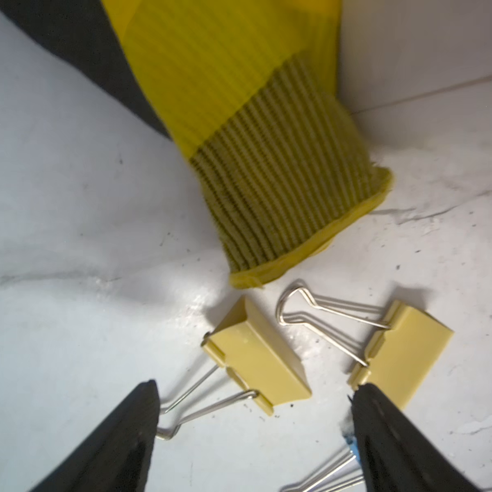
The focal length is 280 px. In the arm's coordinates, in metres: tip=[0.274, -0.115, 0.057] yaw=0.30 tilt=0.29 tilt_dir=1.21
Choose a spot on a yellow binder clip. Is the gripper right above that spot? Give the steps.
Yellow binder clip: pixel (258, 363)
Where the gripper would land: (250, 351)
Error right in the picture ~ 0.004 m
Error up in the picture ~ -0.007 m
Picture right, in the arm's axes = (cos(yaw), sin(yaw)) = (cos(0.30), sin(0.30)) = (0.955, 0.296)
Picture up, in the arm's axes = (-sin(yaw), cos(yaw)) = (-0.296, 0.955)
Move = error right * picture right + error up * picture up = 0.004 * (0.955, 0.296) + (-0.007) * (-0.296, 0.955) = (0.006, -0.006) m
Target = tip + move = (0.274, -0.115) + (0.006, -0.006) = (0.280, -0.121) m
Length of the move = sqrt(0.006**2 + (-0.006)**2) = 0.008 m
Lined up (within 0.02 m)? 0.008 < 0.02, so yes
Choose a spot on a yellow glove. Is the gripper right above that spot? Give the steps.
Yellow glove: pixel (256, 127)
Where the gripper would land: (250, 351)
Error right in the picture ~ -0.001 m
Error up in the picture ~ 0.083 m
Picture right, in the arm's axes = (cos(yaw), sin(yaw)) = (cos(0.30), sin(0.30)) = (0.955, 0.296)
Picture up, in the arm's axes = (-sin(yaw), cos(yaw)) = (-0.296, 0.955)
Move = error right * picture right + error up * picture up = -0.001 * (0.955, 0.296) + 0.083 * (-0.296, 0.955) = (-0.026, 0.079) m
Target = tip + move = (0.274, -0.115) + (-0.026, 0.079) = (0.248, -0.036) m
Length of the move = sqrt((-0.026)**2 + 0.079**2) = 0.083 m
Lined up (within 0.02 m)? 0.083 >= 0.02, so no
